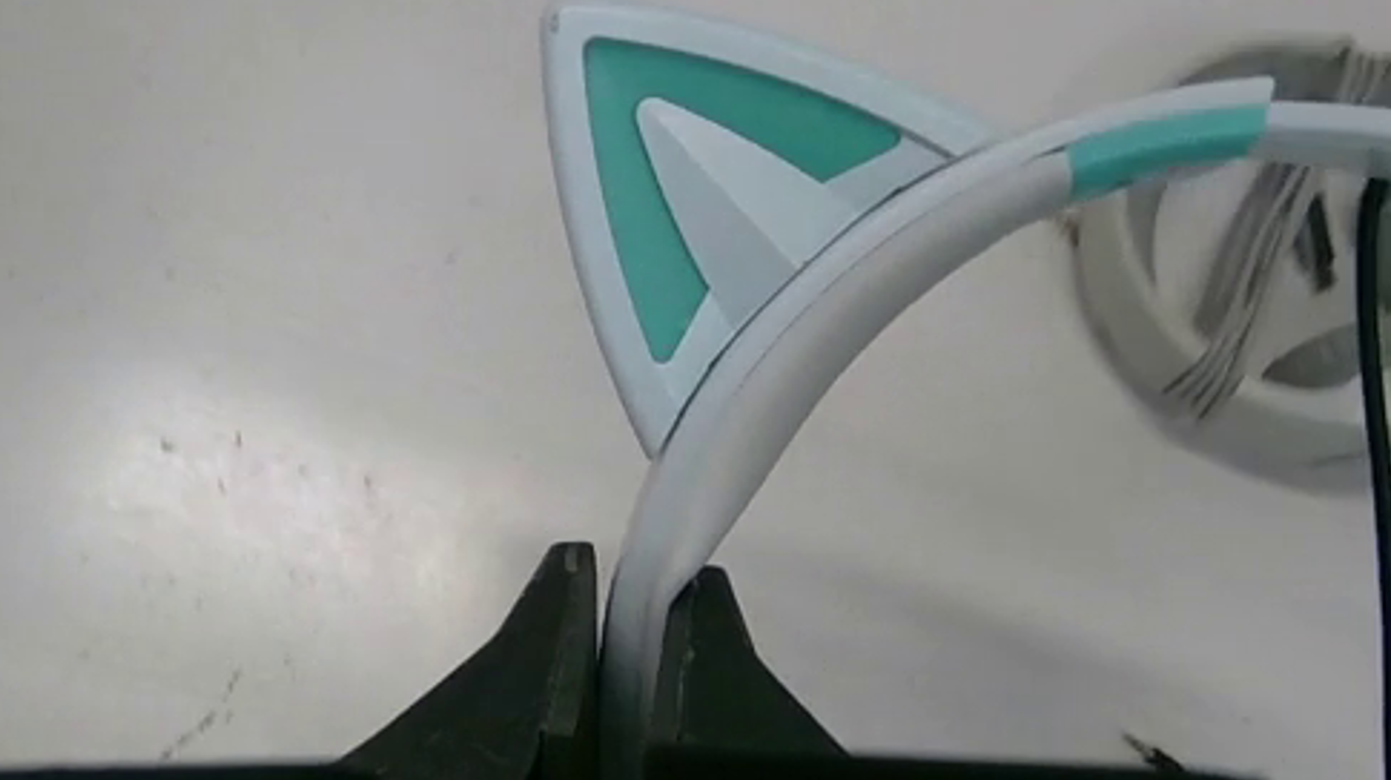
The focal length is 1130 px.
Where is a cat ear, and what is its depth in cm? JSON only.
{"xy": [721, 147], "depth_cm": 11.5}
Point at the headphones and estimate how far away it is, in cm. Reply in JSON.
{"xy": [764, 196], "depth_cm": 11.6}
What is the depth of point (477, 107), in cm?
47.4
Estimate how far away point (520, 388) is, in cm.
45.5
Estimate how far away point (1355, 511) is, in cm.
51.4
